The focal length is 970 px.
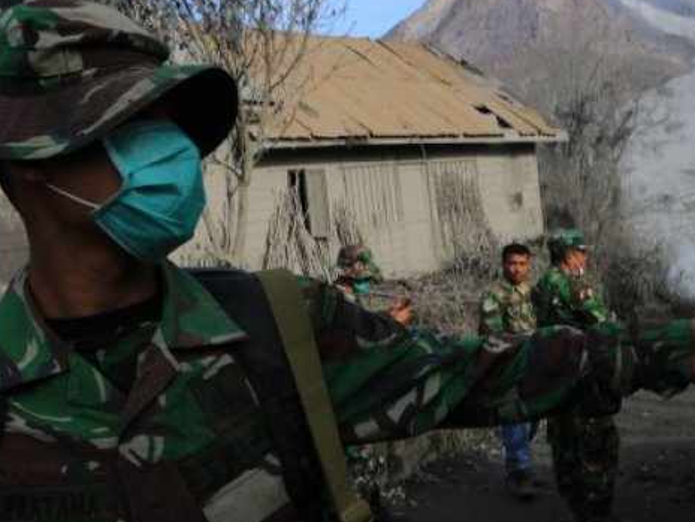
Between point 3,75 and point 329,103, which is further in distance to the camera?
point 329,103

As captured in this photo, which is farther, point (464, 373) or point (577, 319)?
point (577, 319)

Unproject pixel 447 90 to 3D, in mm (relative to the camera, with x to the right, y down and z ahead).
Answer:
(1980, -3364, 19084)

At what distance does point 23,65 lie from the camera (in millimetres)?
1486

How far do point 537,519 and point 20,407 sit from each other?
5435mm

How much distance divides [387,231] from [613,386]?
14.7 meters

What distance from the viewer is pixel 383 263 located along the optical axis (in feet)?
52.2

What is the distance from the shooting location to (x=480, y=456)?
8.03m

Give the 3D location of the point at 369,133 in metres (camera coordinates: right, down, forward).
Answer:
(0.36, -1.99, 15.23)

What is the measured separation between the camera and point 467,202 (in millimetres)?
17364

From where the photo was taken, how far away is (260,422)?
1480 millimetres

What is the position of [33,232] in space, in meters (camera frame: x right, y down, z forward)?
(-0.50, -0.04, 1.58)

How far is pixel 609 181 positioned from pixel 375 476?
44.8 feet

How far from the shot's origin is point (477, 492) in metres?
7.06

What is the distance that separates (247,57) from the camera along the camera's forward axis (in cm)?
953

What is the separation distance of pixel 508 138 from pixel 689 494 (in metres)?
12.0

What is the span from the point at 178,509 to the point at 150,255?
0.38m

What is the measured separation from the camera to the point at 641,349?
1474 millimetres

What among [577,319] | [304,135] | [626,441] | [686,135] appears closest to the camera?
[577,319]

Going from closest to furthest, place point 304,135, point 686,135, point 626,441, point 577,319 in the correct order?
1. point 577,319
2. point 626,441
3. point 304,135
4. point 686,135

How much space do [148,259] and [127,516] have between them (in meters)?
0.38

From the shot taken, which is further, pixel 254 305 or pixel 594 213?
pixel 594 213

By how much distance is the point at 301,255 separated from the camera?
13034 mm
